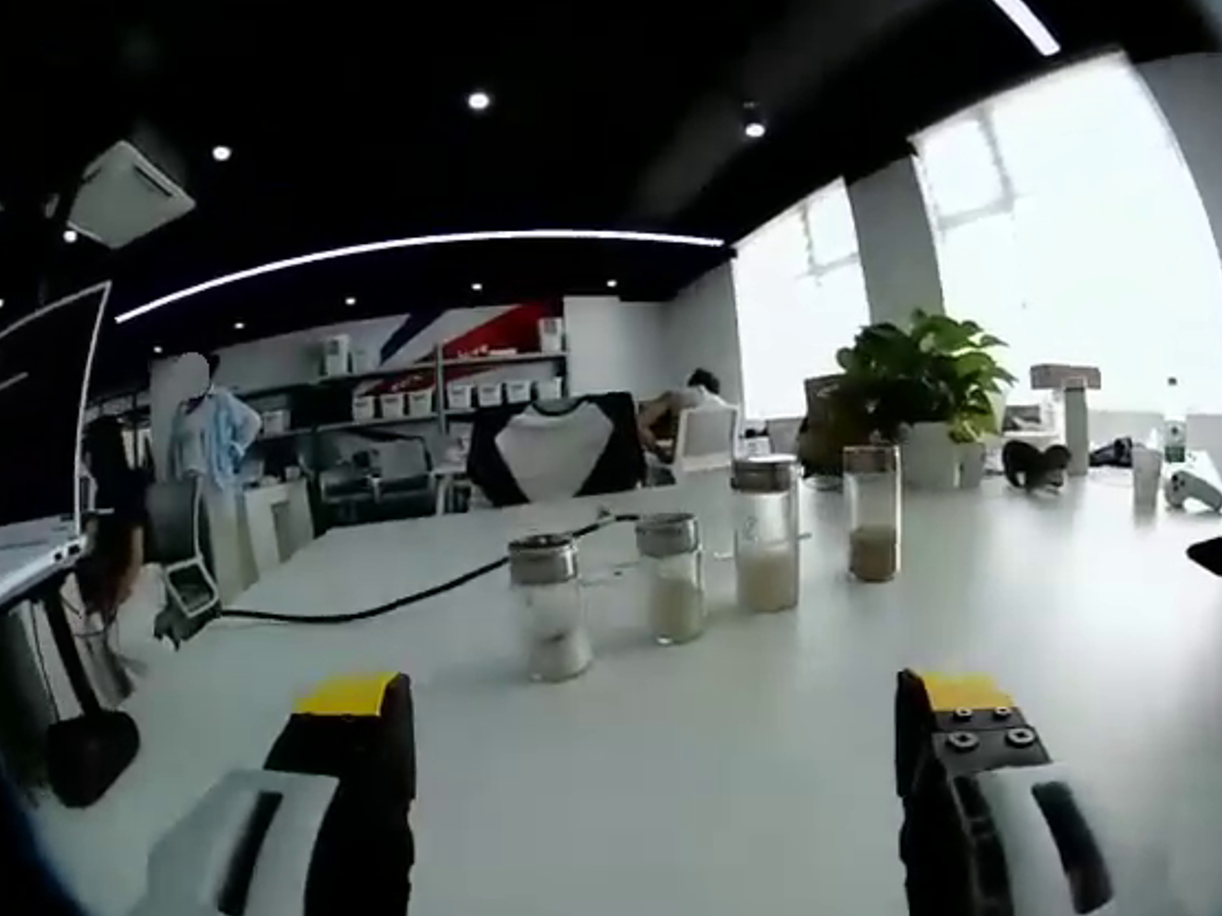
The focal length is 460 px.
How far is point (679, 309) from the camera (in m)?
5.241
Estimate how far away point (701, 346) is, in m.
4.912
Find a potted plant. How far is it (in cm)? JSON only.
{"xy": [919, 384], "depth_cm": 79.5}
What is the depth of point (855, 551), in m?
0.392
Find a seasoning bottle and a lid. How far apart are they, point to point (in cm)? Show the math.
Seasoning bottle: pixel (542, 560), depth ≈ 26.3 cm
Lid: pixel (666, 533), depth ≈ 30.8 cm
Gap in the image plane ≈ 7.3 cm
Depth gap = 30.8 − 26.3 = 4.5 cm
Total distance = √(gap in the image plane² + depth gap²) = √(7.3² + 4.5²) = 8.6 cm
